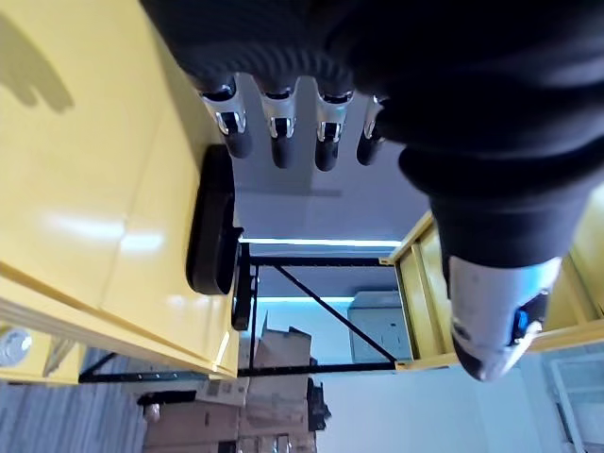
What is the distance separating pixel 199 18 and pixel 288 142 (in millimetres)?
106

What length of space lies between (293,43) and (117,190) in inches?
8.16

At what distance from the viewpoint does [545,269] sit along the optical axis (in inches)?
2.50

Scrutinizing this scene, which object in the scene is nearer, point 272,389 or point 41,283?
point 41,283

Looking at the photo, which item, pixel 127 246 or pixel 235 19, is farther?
pixel 127 246

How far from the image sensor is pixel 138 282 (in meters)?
0.26

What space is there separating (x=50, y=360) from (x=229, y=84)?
0.91 metres

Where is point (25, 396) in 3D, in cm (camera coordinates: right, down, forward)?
(-87.5, 47.5, 89.5)

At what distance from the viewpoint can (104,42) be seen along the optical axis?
0.636 feet

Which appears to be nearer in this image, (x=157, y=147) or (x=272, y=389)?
(x=157, y=147)

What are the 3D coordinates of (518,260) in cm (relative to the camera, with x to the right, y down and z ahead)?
(4.4, 0.4, 6.3)

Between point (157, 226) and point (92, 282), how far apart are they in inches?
4.33

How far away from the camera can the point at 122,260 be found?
0.23m

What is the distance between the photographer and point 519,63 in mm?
42

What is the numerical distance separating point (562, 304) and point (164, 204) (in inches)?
22.94

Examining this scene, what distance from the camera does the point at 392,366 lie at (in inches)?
35.87

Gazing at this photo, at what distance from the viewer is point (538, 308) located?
72 mm

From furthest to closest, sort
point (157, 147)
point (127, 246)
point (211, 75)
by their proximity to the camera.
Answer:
point (157, 147) > point (127, 246) > point (211, 75)

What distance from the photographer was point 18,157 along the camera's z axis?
133mm

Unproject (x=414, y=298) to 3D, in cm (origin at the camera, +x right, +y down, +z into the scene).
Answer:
(33.9, 17.9, 94.7)

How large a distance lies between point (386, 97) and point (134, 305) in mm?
270

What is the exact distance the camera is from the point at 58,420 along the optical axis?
1.04 metres

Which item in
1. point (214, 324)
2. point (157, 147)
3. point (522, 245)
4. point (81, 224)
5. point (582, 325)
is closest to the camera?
point (522, 245)
